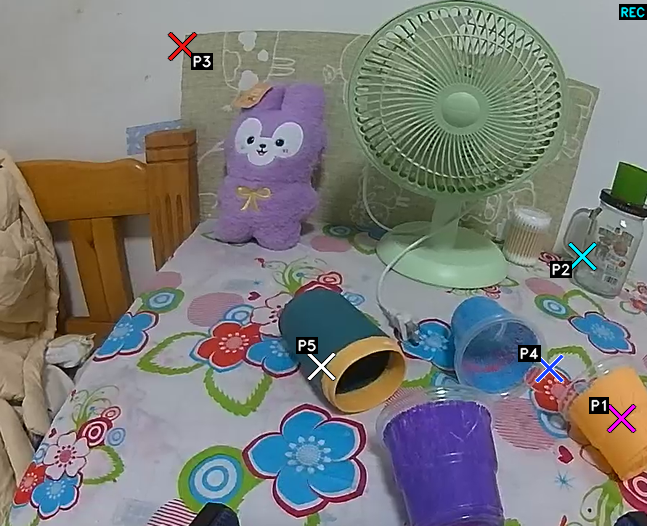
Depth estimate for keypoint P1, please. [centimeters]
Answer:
25.0
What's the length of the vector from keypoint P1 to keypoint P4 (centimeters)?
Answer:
12.9
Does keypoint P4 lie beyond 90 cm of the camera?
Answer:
Nope.
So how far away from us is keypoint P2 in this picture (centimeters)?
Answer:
54.0
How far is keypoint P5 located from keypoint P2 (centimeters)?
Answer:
42.8
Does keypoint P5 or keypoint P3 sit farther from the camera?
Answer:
keypoint P3
